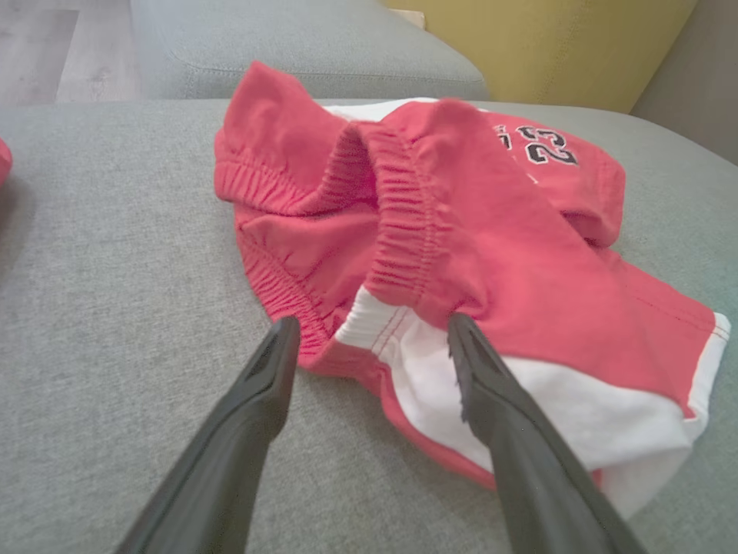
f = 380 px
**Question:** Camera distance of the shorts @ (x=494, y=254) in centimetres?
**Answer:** 12.8 cm.

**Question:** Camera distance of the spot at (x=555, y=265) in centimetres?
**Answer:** 12.8 cm.

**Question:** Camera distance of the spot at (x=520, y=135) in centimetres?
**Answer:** 21.3 cm.

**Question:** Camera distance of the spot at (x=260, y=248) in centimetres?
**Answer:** 15.2 cm.

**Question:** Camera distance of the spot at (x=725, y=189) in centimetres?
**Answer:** 37.2 cm.

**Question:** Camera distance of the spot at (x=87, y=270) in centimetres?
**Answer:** 15.5 cm.

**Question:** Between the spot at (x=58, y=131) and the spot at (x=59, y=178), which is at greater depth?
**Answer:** The spot at (x=58, y=131).

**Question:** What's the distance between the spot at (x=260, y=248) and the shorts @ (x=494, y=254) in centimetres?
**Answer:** 8.9 cm.

